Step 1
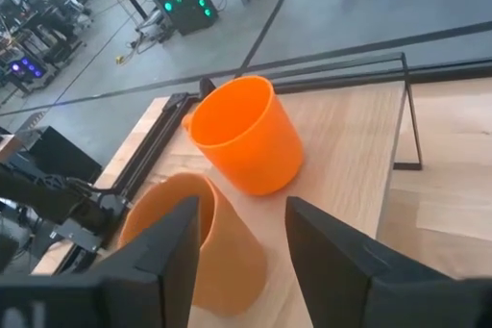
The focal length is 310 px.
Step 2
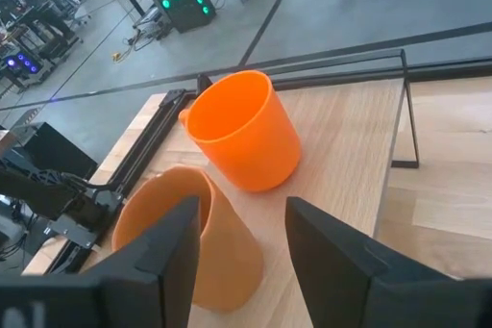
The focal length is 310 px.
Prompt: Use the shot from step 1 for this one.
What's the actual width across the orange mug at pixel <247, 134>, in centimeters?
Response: About 8.4cm

